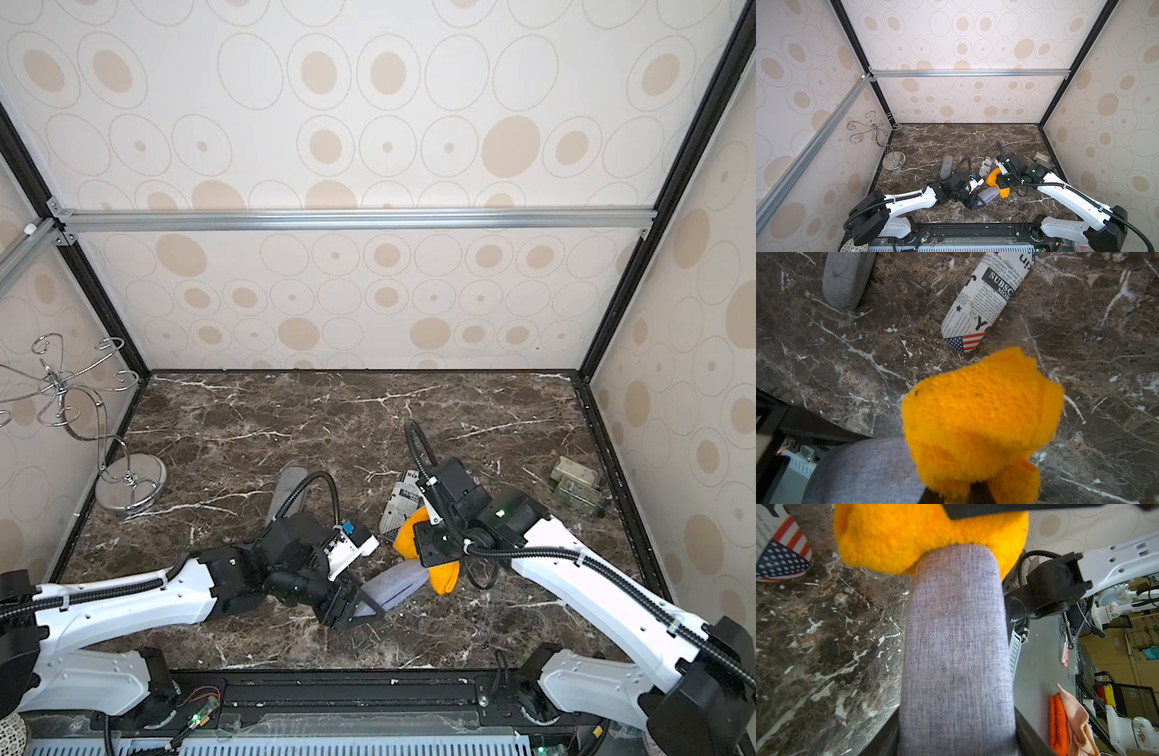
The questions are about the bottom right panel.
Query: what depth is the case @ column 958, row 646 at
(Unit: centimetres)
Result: About 7.2 cm.
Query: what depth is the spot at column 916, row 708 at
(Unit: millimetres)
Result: Maybe 68 mm.
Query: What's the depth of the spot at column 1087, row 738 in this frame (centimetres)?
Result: 33.9 cm.
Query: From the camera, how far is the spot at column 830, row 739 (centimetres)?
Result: 13.2 cm or so.
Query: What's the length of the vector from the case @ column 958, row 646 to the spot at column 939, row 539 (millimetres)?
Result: roughly 57 mm
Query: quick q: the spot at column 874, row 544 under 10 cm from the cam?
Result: Yes
